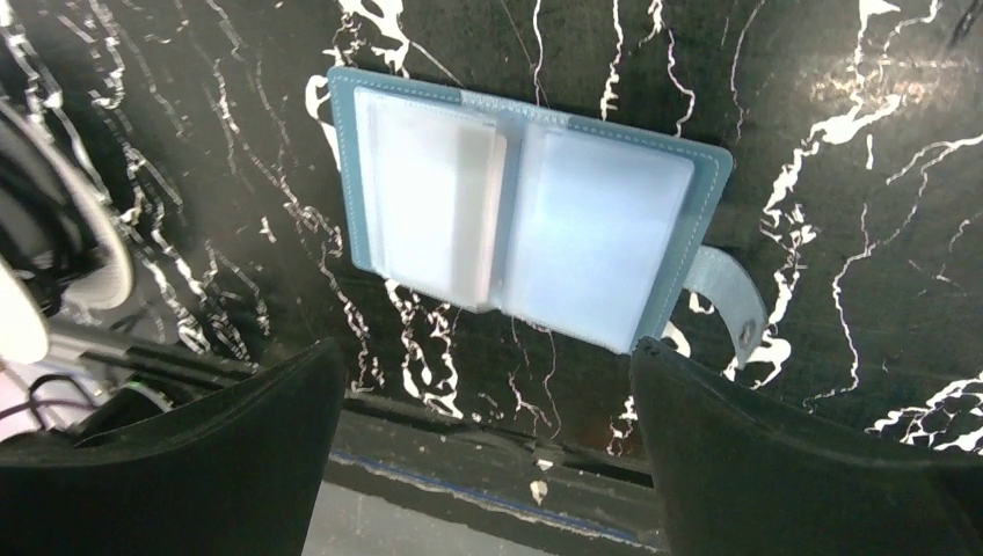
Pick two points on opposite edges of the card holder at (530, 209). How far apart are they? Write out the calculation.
Real span ≈ 17.6 cm
Edge pixels: (342, 176), (738, 266)
Span in pixels = √((738 − 342)² + (266 − 176)²) = 406 px
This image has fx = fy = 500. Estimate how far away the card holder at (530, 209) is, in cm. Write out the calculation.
Distance = focal length × real span / span in pixels = 500 × 17.6 / 406 = 21.7 cm
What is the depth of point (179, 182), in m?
0.287
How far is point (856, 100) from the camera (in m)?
0.151
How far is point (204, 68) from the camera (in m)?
0.231
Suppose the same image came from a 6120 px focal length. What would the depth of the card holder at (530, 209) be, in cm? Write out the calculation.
Distance = focal length × real span / span in pixels = 6120 × 17.6 / 406 = 265.3 cm
